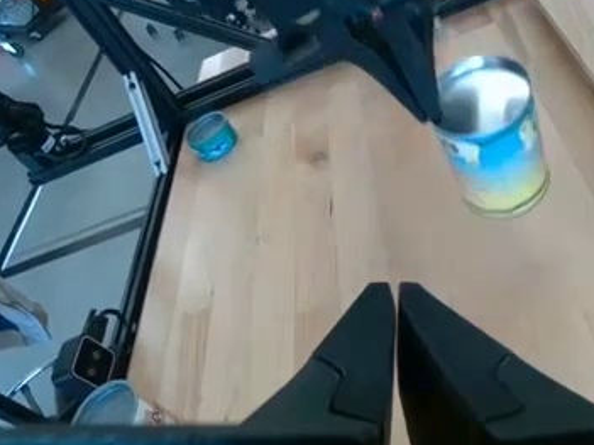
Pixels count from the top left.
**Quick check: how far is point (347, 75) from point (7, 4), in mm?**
Straight line: 5175 mm.

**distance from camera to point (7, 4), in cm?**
491.3 cm from the camera.

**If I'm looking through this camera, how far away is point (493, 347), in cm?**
Close to 7.2 cm.

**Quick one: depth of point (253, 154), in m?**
I'd say 0.723 m.

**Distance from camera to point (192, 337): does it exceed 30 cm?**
Yes

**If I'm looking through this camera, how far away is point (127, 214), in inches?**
I'd estimate 96.7 in.

